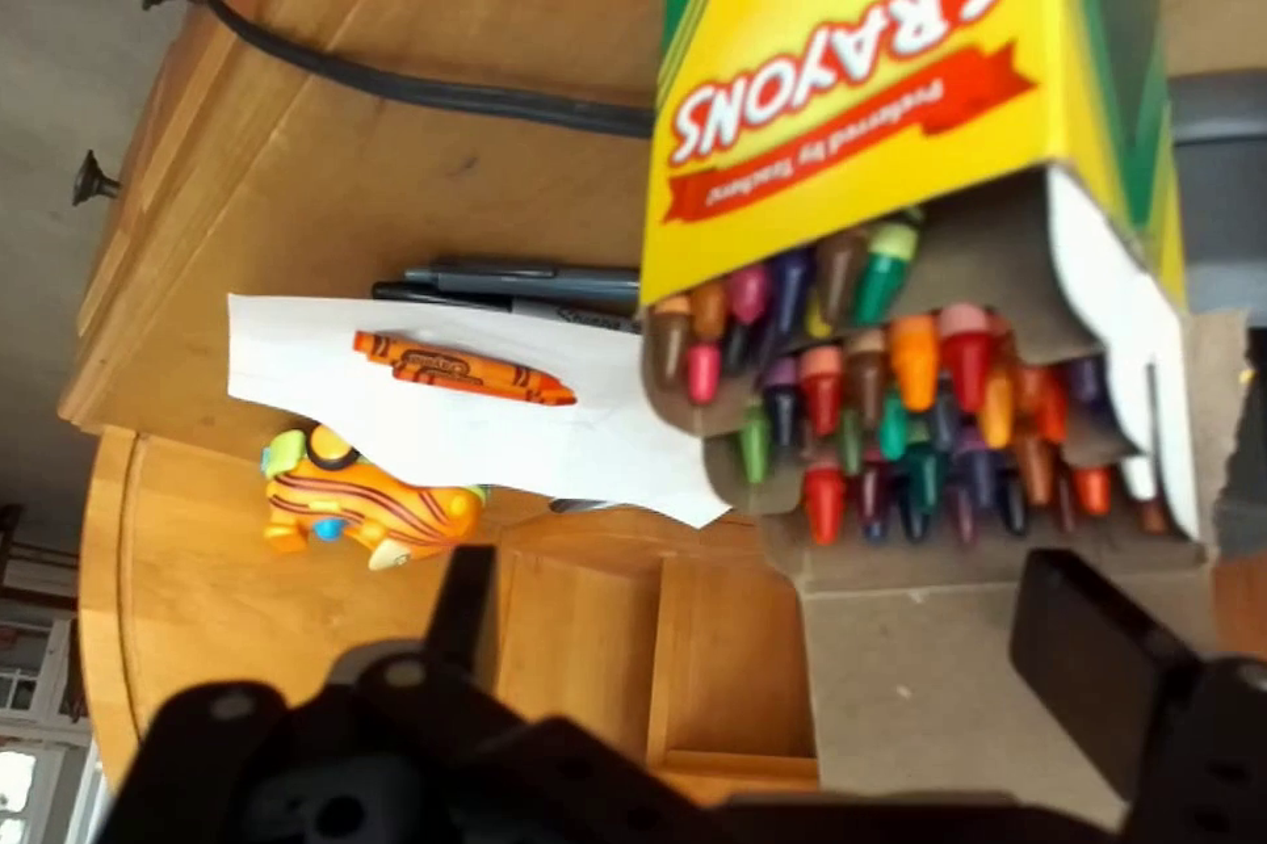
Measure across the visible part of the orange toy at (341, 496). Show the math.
True span: about 11.5 cm
Endpoints: (264, 479), (476, 527)
Span in pixels = sqrt((476 - 264)^2 + (527 - 479)^2) = 217 px
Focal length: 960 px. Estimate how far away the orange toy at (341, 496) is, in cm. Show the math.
Depth = focal length * true span / span in pixels = 960 * 11.5 / 217 = 50.9 cm
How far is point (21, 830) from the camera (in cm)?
507.9
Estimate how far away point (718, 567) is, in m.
0.669
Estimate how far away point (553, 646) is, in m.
0.715
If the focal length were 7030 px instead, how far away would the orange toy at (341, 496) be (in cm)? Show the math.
Depth = focal length * true span / span in pixels = 7030 * 11.5 / 217 = 372.6 cm
